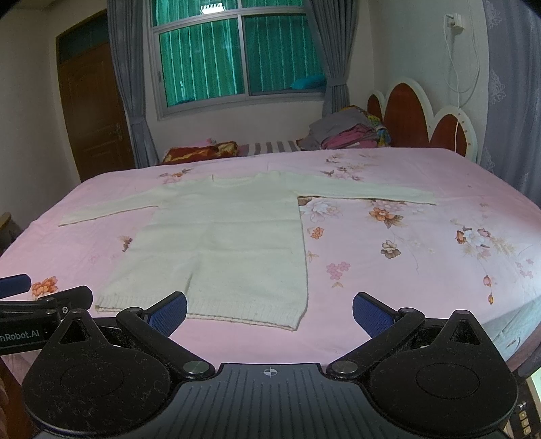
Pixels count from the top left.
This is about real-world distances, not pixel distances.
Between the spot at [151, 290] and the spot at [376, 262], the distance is 35.1 cm.
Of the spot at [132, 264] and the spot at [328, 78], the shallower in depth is the spot at [132, 264].
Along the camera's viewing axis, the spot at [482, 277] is 29.8 cm out.
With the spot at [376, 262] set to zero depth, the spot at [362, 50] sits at 131.6 cm.
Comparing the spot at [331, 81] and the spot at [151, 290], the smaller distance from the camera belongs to the spot at [151, 290].
